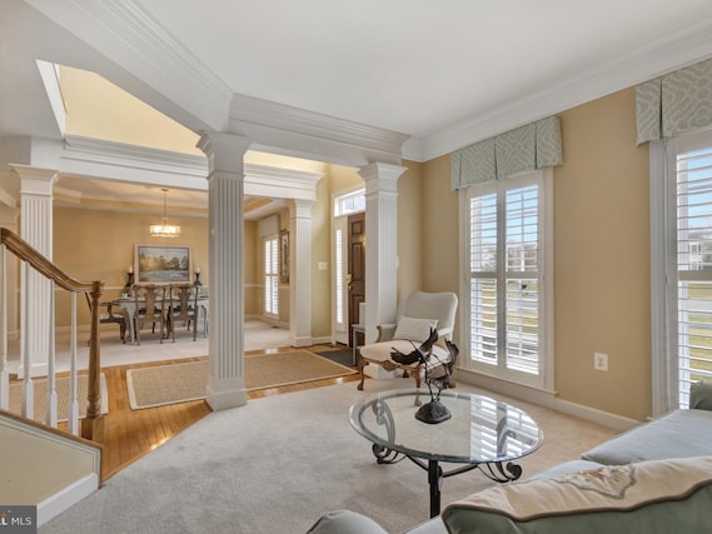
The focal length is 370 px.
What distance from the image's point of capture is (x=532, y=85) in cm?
314

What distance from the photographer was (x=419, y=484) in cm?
207

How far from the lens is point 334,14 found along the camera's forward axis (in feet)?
7.33

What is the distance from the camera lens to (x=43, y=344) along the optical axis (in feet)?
13.9

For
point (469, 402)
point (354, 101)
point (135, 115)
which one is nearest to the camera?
point (469, 402)

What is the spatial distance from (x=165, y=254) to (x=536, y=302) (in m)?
7.33

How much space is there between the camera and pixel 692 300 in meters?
2.45

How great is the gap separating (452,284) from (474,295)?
0.33 meters

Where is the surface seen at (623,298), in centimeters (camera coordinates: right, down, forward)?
(197, 23, 278)

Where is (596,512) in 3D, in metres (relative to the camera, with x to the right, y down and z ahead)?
(0.35, 0.36, 0.55)

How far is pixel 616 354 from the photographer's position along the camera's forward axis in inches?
112

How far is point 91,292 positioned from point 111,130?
10.4ft

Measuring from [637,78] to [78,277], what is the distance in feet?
28.4

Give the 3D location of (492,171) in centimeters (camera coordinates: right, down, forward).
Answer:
(131, -91, 361)

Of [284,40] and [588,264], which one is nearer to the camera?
[284,40]

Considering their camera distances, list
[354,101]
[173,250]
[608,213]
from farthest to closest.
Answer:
[173,250], [354,101], [608,213]

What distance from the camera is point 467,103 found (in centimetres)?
346

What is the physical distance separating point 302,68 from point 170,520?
2.94 meters

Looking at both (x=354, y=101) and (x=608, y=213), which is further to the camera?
(x=354, y=101)

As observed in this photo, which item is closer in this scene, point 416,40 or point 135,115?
point 416,40

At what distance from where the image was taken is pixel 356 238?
558cm

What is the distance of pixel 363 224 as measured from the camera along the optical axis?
542cm

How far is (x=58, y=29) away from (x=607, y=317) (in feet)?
12.8
